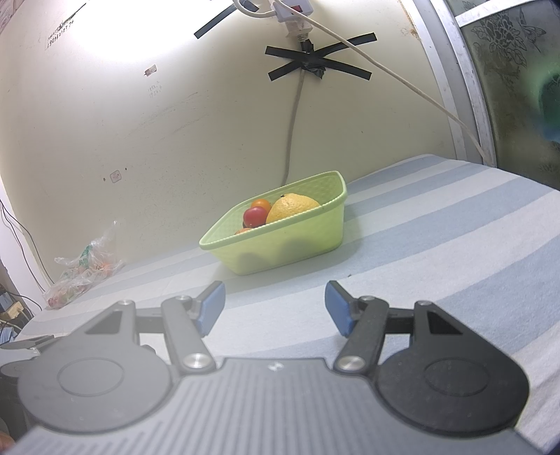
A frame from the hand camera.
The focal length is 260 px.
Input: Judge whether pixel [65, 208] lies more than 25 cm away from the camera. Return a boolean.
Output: True
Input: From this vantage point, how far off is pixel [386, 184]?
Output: Somewhere near 38.2 cm.
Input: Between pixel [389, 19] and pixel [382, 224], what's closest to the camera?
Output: It looks like pixel [382, 224] is nearer.
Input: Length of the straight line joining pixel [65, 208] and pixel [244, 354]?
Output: Just about 72.0 cm.
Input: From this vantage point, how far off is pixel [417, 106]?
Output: Somewhere near 44.0 cm.
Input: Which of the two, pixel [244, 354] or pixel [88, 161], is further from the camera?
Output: Pixel [88, 161] is the more distant one.
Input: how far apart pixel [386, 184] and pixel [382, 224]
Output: It's about 14.3 cm.
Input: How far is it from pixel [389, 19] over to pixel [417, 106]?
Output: Around 20.1 cm.
